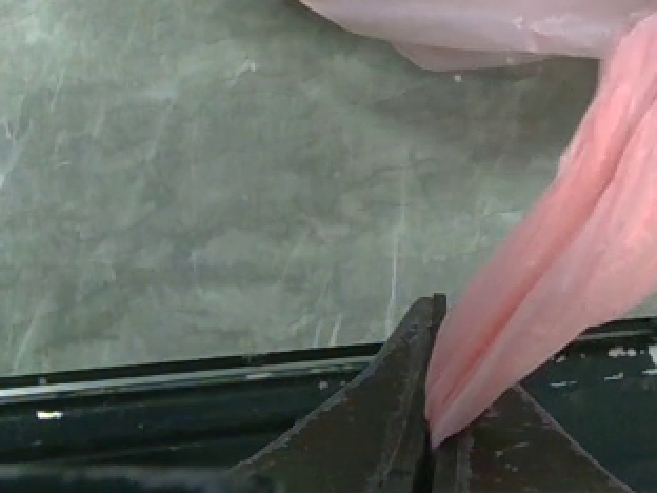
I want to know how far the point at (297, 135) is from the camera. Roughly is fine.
26 centimeters
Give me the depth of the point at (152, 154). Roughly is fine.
25 centimeters
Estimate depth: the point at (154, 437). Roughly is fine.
26 centimeters
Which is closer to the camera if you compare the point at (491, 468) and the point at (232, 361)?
the point at (491, 468)
